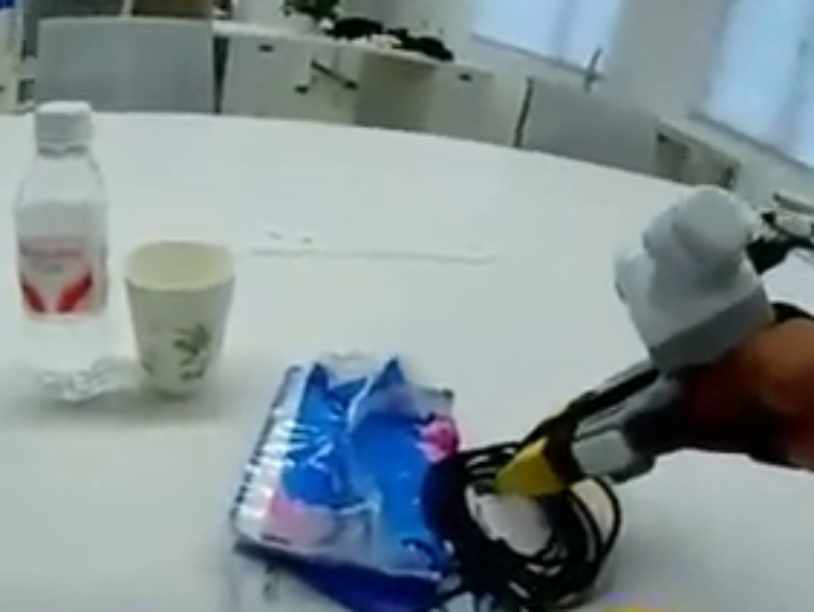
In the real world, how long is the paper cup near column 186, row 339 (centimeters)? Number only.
9.6
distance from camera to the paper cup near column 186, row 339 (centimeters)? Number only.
34.5
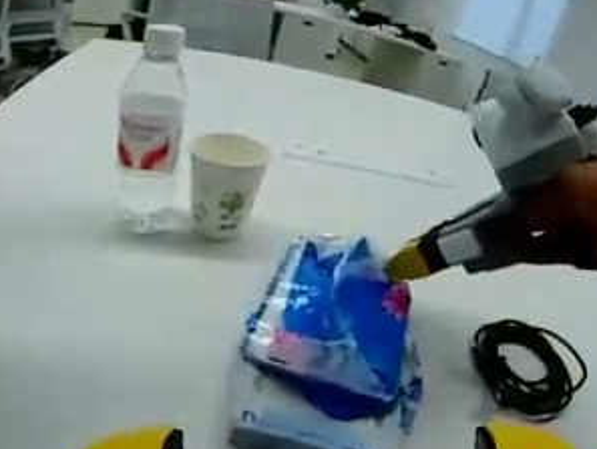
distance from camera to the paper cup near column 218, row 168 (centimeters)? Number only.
32.3
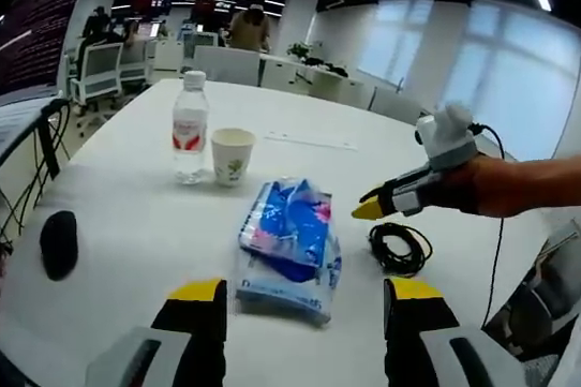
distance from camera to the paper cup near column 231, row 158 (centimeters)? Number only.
32.5
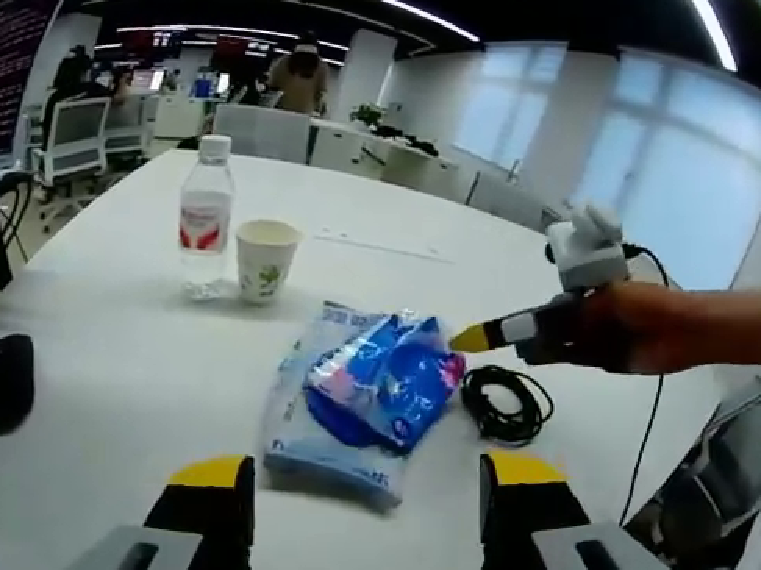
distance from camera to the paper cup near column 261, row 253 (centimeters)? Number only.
31.5
